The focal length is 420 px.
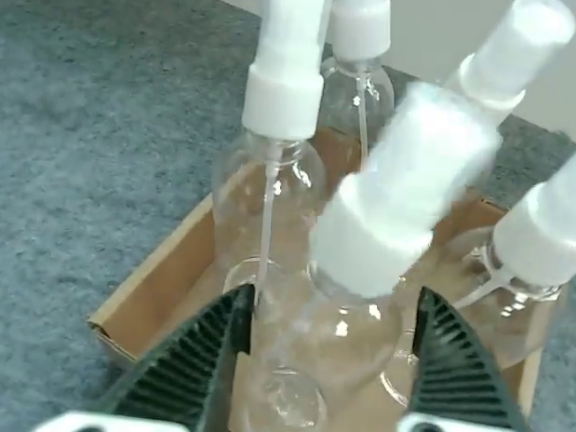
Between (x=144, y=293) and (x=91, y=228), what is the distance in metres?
0.077

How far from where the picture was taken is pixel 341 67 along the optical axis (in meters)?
0.172

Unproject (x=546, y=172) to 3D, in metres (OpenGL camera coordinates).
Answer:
(0.181, 0.030, -0.291)

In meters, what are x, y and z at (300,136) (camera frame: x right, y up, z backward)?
(0.004, 0.023, -0.122)

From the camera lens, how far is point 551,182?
0.329 ft

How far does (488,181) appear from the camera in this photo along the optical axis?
0.921 feet

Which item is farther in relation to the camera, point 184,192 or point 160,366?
point 184,192

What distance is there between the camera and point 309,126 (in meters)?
0.123

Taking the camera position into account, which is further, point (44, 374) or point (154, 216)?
point (154, 216)

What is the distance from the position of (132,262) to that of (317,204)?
4.64 inches

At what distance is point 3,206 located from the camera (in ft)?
0.754

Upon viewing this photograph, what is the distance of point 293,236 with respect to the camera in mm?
150

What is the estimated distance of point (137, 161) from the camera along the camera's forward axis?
260mm

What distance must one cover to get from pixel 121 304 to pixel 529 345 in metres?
0.140

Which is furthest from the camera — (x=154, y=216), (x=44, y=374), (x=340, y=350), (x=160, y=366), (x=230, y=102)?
(x=230, y=102)

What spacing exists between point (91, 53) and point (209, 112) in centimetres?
10.9

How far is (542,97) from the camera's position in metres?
0.309

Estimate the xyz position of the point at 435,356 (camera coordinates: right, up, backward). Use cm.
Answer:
(3.3, -3.1, -9.3)

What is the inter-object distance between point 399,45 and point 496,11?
74mm

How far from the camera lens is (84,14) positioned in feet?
1.159

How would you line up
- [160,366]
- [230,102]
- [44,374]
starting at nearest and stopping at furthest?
[160,366] → [44,374] → [230,102]

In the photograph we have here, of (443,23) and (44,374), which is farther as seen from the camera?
(443,23)

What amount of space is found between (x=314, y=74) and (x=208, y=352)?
7.8 centimetres
